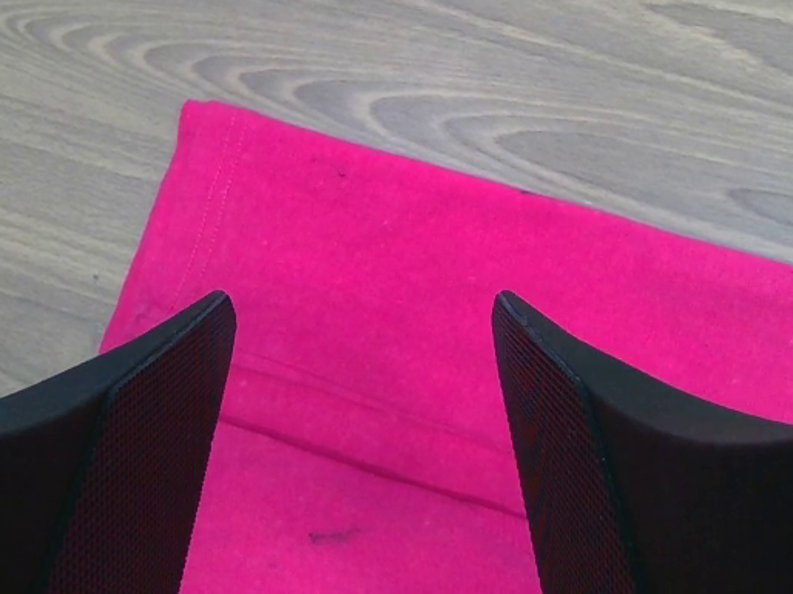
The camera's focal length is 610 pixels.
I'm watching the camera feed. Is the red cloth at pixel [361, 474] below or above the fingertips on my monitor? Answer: Below
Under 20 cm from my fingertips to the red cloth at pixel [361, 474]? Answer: Yes
